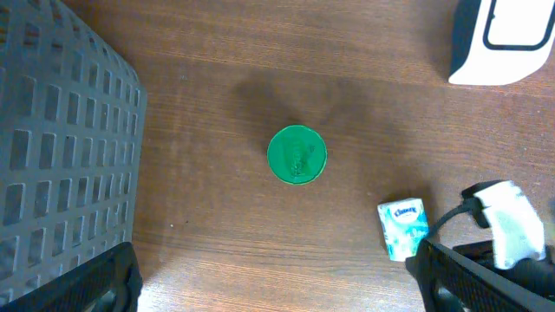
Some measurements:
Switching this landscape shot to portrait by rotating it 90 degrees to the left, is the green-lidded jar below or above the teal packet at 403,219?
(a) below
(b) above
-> (a) below
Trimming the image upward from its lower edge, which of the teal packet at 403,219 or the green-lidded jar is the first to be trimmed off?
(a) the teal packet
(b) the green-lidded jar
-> (a) the teal packet
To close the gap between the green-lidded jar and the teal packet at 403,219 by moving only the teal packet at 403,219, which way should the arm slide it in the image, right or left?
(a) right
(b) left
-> (b) left
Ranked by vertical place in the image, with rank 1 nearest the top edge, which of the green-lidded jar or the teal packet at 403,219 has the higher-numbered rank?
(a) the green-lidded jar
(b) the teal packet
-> (b) the teal packet
